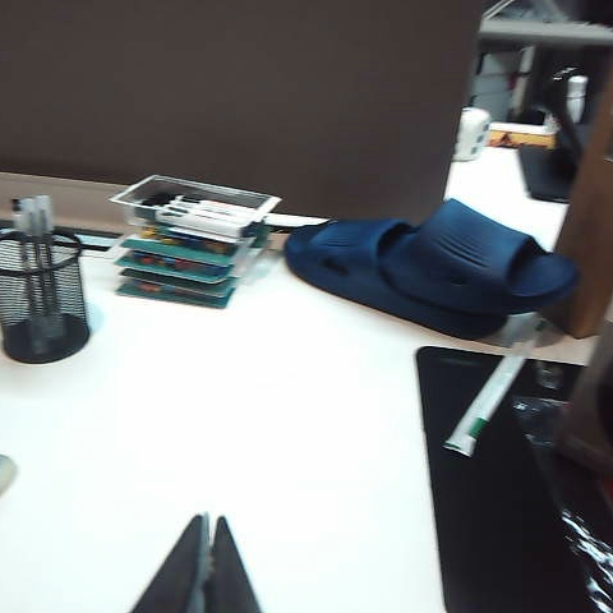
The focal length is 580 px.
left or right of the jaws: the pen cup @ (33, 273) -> That's left.
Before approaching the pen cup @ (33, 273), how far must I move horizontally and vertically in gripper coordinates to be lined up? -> Move the gripper 19.5 cm left and 15.5 cm down.
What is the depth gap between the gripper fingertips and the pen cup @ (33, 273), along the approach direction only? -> 37.0 cm forward.
